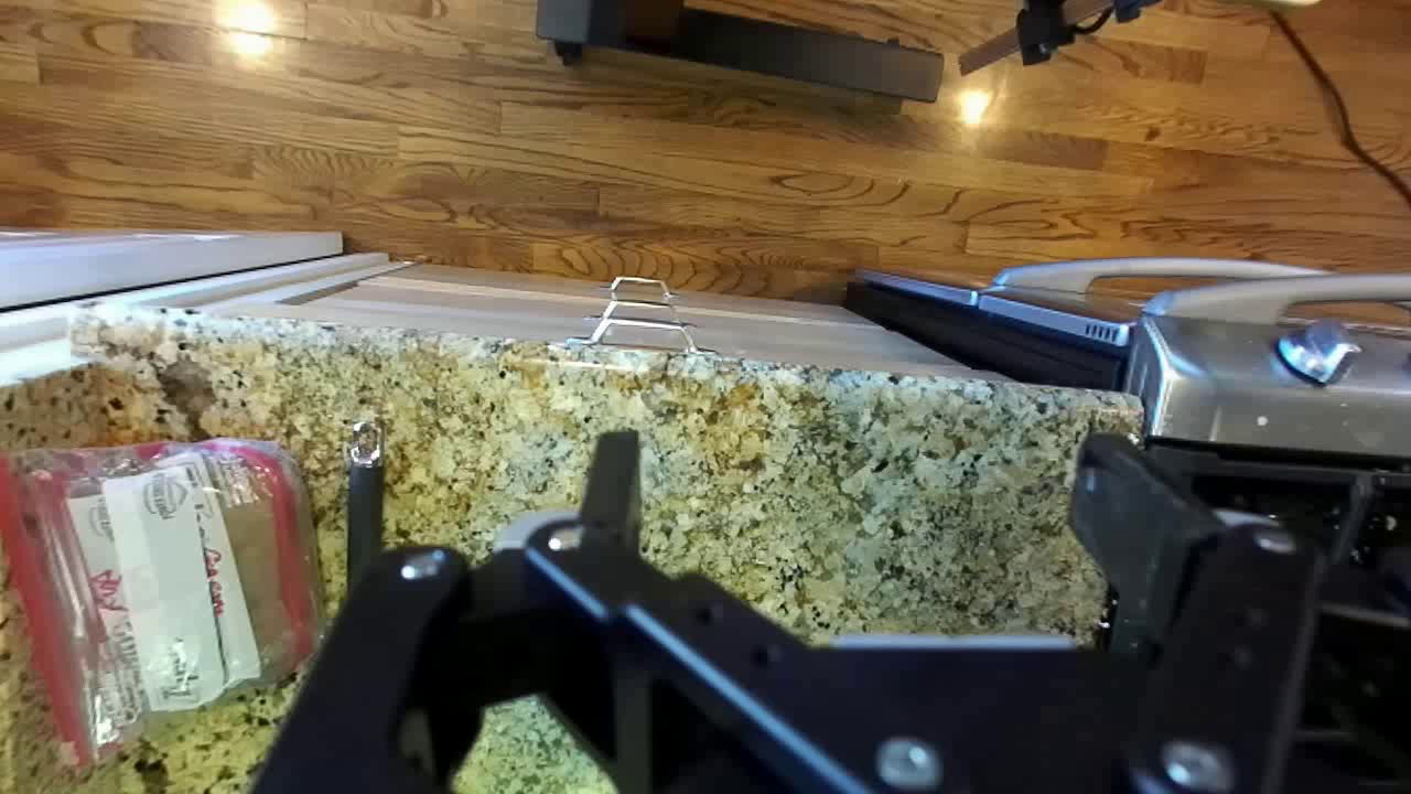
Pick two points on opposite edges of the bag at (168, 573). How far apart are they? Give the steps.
Physical size ≈ 18.2 cm
Edges: (135, 445), (202, 704)
Size in the image = √((202 - 135)² + (704 - 445)²) = 268 px
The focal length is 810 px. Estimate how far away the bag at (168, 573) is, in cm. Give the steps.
Distance from the camera = focal length · physical size / size in the image = 810 · 18.2 / 268 = 55.0 cm
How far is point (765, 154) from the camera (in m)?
1.522
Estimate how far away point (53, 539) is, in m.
0.503
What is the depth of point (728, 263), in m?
1.556
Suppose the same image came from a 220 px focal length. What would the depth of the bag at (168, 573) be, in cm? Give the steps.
Distance from the camera = focal length · physical size / size in the image = 220 · 18.2 / 268 = 14.9 cm
